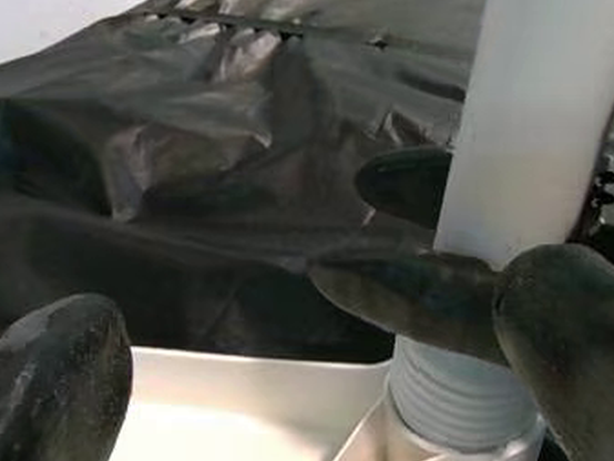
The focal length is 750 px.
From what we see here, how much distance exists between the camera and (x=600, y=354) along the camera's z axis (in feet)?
0.27

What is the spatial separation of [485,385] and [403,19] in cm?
34.8

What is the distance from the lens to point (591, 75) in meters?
0.17

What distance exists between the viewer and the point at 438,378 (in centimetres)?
20.9

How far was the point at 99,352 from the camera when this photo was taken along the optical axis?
87 millimetres

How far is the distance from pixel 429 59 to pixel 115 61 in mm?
200

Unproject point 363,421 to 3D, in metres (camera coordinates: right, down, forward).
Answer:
(0.017, 0.058, 0.225)

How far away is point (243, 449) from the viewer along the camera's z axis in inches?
9.34

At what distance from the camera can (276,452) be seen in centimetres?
23.8

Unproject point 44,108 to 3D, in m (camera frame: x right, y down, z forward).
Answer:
(-0.146, -0.068, 0.398)

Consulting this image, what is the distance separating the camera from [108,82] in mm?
439

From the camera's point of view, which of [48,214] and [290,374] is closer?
[290,374]

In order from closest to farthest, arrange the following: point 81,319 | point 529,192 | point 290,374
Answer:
point 81,319 < point 529,192 < point 290,374

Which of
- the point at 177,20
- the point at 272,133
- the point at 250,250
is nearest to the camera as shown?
the point at 250,250

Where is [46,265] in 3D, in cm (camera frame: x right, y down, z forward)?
(-11.5, 1.5, 31.6)

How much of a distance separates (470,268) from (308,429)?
85 millimetres

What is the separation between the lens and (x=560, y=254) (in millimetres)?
96

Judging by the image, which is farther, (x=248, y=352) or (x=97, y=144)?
(x=97, y=144)

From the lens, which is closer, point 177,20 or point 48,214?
point 48,214

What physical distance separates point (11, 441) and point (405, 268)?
5.79 inches

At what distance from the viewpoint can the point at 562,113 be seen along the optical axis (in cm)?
17.4

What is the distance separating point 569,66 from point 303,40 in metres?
0.33

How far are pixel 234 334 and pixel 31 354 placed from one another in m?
0.22
